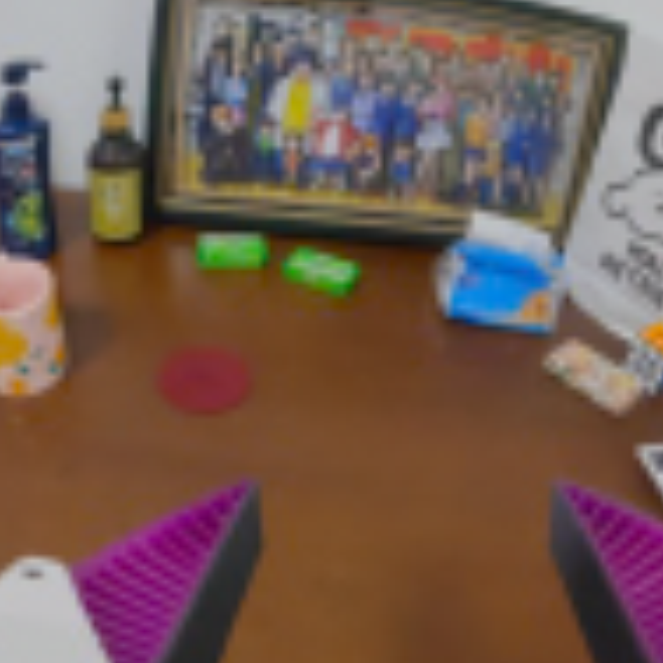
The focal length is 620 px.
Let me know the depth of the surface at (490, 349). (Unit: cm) ~66.8 centimeters.
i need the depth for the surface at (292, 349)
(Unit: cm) ~64.2 centimeters.
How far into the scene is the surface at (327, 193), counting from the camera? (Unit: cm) ~80.1 centimeters.
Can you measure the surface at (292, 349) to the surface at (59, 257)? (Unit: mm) ~339 millimeters.
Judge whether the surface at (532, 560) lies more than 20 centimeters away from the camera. Yep.
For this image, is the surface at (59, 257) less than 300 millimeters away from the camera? Nope.
